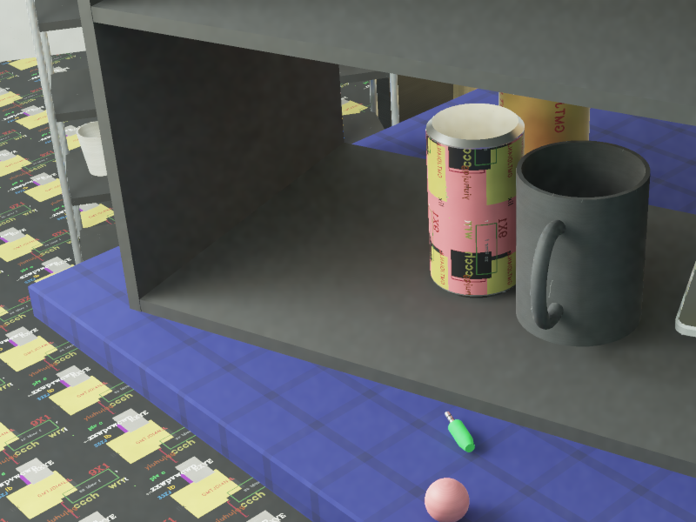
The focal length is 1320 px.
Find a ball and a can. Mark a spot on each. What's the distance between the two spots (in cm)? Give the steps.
Ball: at (446, 500), depth: about 72.7 cm
Can: at (473, 197), depth: about 87.8 cm
Gap across the image: about 17.6 cm
Depth gap = 87.8 - 72.7 = 15.1 cm
Distance = sqrt(gap across the image^2 + depth gap^2) = sqrt(17.6^2 + 15.1^2) = 23.2 cm
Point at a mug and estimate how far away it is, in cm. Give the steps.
Position in the image: (581, 241)
Opposite edges: (579, 346), (584, 140)
Size in pixels = sqrt((584 - 579)^2 + (346 - 140)^2) = 206 px
Real size: about 13.7 cm
Depth = focal length * real size / size in pixels = 1320 * 13.7 / 206 = 87.8 cm
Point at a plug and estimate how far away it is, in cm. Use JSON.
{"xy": [460, 433], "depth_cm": 79.6}
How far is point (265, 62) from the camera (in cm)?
102.1
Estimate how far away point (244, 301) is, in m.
0.938
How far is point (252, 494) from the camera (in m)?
1.790
